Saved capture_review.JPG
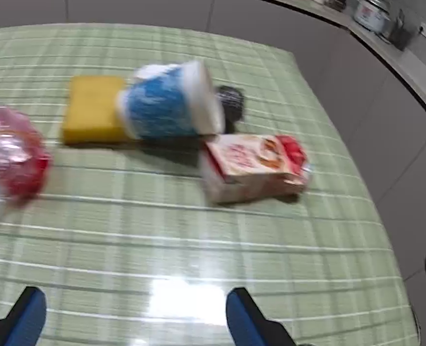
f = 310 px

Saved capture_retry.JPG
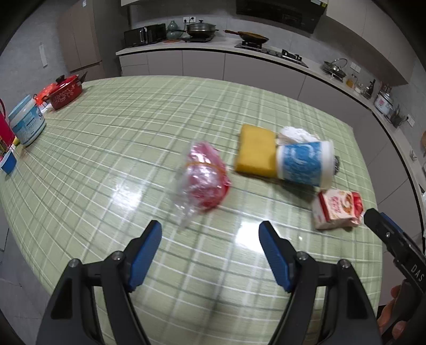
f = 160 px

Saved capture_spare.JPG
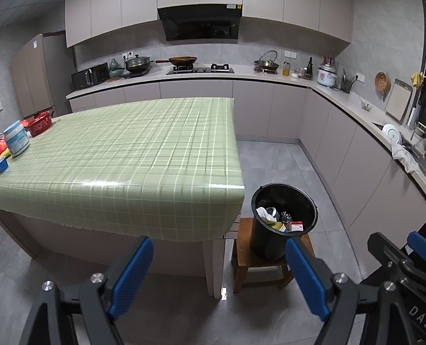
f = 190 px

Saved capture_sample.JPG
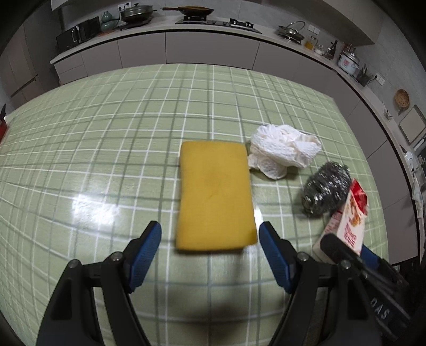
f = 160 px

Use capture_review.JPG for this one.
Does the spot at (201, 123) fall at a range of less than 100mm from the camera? nope
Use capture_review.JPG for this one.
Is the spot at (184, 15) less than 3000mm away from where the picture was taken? yep
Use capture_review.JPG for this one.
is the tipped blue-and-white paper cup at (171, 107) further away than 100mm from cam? yep
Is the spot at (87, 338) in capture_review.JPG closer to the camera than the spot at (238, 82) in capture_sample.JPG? yep
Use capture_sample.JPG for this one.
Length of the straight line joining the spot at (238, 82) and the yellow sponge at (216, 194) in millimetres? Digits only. 240
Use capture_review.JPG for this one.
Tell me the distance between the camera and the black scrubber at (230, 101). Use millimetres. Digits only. 320
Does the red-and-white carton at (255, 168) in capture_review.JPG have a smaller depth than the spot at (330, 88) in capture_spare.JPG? yep
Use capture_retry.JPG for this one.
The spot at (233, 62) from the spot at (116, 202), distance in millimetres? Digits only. 1536
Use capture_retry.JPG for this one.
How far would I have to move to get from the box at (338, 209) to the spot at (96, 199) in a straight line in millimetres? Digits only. 370
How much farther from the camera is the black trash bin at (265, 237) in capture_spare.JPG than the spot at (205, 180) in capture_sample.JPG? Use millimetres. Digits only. 468
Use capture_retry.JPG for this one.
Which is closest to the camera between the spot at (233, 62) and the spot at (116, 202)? spot at (116, 202)
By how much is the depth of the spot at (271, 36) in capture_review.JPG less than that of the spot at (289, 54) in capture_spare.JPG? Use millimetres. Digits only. 354
